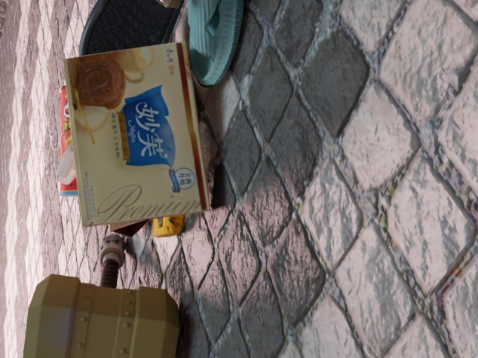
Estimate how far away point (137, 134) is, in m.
0.810
